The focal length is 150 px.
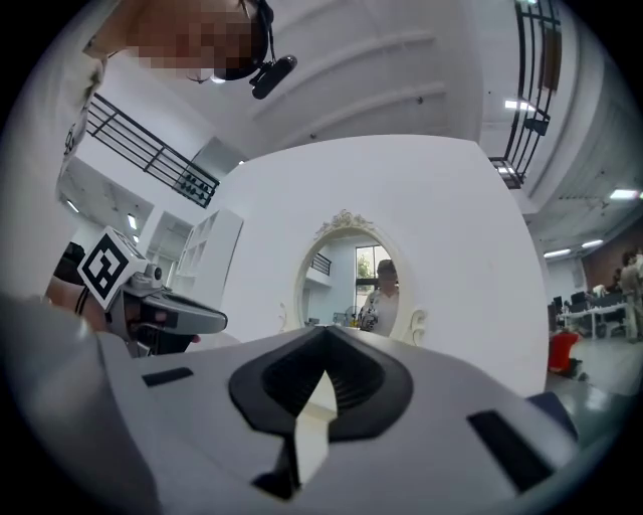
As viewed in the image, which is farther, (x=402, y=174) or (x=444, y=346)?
(x=402, y=174)

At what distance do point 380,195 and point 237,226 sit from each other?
1.291 metres

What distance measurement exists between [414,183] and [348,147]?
2.117 ft

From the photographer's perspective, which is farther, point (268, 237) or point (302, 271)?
point (268, 237)

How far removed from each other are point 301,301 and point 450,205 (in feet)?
2.521

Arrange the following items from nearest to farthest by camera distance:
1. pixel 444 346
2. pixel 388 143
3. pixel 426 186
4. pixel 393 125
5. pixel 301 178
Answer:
pixel 444 346, pixel 426 186, pixel 388 143, pixel 301 178, pixel 393 125

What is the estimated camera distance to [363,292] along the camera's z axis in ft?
1.872

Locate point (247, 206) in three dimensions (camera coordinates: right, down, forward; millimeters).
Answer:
(-814, -508, 1474)

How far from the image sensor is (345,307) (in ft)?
1.935

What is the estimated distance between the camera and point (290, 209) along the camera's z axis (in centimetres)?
102.4

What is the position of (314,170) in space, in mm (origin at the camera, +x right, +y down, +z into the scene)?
(-70, -638, 1066)

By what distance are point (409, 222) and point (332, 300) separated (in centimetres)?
45.0

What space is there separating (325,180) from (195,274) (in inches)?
48.46

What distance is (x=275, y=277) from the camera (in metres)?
0.863

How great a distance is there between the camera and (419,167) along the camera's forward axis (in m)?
0.624

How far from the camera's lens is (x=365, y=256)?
61.4 centimetres

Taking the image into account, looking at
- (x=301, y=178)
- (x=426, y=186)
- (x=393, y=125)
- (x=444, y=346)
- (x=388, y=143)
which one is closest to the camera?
(x=444, y=346)

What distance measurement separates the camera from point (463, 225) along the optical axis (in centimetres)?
44.5

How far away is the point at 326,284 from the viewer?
26.44 inches

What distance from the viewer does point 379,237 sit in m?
0.570

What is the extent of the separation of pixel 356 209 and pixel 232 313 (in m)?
1.078

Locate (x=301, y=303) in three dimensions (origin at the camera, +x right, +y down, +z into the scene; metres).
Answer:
(-0.105, 0.229, 0.688)

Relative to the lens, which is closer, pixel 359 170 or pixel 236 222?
pixel 359 170
